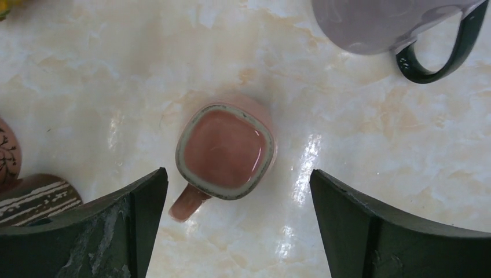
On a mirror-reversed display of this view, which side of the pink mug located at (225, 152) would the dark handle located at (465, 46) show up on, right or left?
left

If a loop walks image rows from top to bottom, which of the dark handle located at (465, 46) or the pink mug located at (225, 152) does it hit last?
the pink mug

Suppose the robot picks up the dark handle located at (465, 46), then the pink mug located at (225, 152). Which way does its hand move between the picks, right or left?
left

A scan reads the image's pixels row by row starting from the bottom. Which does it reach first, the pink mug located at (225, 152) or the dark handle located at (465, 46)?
the pink mug

